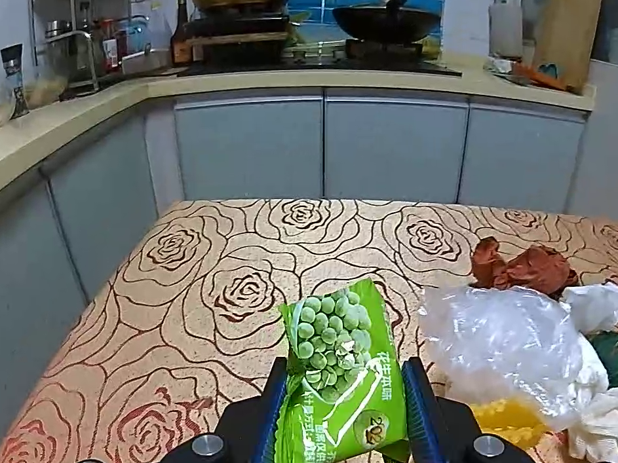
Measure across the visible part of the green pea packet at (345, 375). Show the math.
True size ~ 3.1 cm
Opposite edges: (287, 384), (399, 368)
Apparent size = sqrt((399 - 287)**2 + (384 - 368)**2) = 113 px
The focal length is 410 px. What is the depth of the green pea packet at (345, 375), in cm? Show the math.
Distance from the camera = focal length * true size / apparent size = 410 * 3.1 / 113 = 11.2 cm
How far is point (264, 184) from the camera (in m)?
0.98
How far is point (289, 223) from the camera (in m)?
0.42
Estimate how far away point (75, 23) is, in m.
0.73
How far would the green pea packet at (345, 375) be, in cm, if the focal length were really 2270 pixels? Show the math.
Distance from the camera = focal length * true size / apparent size = 2270 * 3.1 / 113 = 62.3 cm
